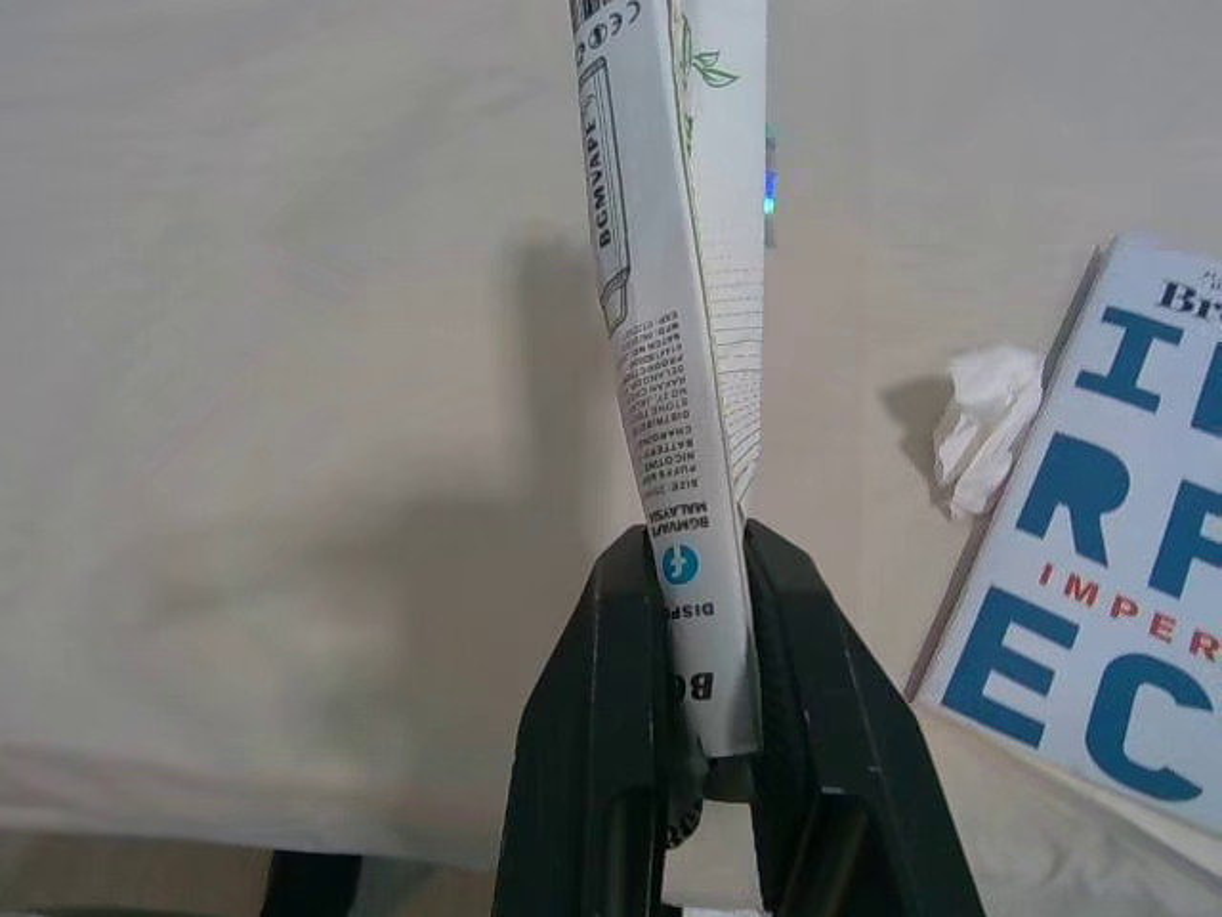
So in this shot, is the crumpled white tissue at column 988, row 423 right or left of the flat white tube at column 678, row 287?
right
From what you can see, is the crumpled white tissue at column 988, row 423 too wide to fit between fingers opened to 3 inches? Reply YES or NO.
NO
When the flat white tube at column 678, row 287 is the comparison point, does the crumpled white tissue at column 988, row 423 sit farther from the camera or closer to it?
farther
